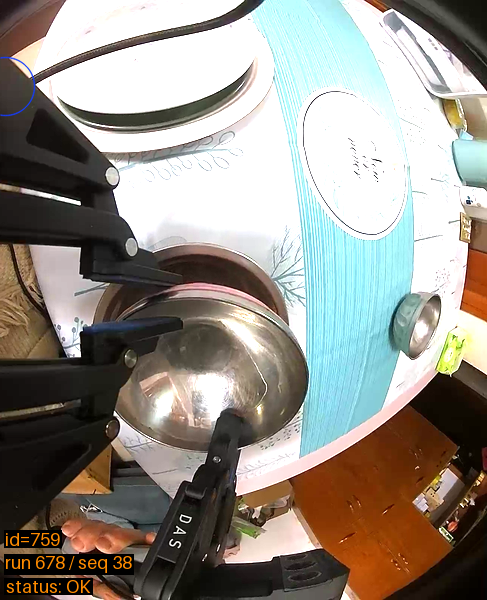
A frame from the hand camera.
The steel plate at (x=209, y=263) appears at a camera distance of 0.15 m.
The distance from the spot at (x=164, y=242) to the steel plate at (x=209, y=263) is 0.06 m.
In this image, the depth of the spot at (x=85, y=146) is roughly 0.05 m.
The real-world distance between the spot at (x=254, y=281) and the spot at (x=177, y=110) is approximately 0.14 m.
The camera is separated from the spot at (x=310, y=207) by 0.21 m.
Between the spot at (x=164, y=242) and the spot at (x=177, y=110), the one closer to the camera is the spot at (x=177, y=110).
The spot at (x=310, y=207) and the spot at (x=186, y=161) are 0.13 m apart.
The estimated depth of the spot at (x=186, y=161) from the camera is 0.17 m.
